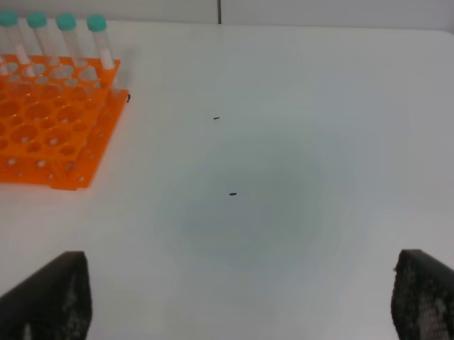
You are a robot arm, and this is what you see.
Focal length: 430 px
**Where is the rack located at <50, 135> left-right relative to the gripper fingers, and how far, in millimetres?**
left 189 millimetres

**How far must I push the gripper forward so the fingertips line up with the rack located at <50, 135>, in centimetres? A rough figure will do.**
34 centimetres

